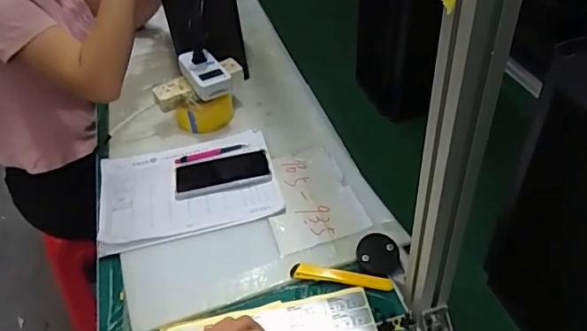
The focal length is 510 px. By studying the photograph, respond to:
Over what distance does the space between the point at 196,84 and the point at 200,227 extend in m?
0.270

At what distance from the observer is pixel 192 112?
0.957m

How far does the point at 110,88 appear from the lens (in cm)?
97.2

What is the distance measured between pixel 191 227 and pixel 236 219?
71mm

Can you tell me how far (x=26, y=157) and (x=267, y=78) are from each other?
530mm

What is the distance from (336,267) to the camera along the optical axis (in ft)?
2.358

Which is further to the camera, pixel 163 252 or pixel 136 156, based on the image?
pixel 136 156

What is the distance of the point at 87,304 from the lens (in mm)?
1331

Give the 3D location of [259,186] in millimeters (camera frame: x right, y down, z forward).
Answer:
(-56, 34, 843)

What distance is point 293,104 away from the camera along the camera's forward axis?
105.8 centimetres

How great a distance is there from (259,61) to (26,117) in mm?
494

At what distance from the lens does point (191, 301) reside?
704 mm

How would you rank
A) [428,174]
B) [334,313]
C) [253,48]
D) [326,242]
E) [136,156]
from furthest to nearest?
[253,48]
[136,156]
[326,242]
[334,313]
[428,174]

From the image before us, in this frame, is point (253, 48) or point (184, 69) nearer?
point (184, 69)

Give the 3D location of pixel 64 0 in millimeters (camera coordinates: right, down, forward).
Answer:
(-495, -357, 1106)

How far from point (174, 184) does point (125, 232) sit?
4.86 inches

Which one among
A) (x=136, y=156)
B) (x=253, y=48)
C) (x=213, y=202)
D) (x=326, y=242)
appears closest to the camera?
(x=326, y=242)

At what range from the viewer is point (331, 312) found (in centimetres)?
67.3

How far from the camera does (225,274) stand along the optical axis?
736 millimetres

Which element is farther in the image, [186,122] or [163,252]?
[186,122]

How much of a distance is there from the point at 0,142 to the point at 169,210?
0.488m

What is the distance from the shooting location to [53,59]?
907 mm

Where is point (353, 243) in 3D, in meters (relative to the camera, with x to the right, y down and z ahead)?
(0.087, 0.114, 0.744)
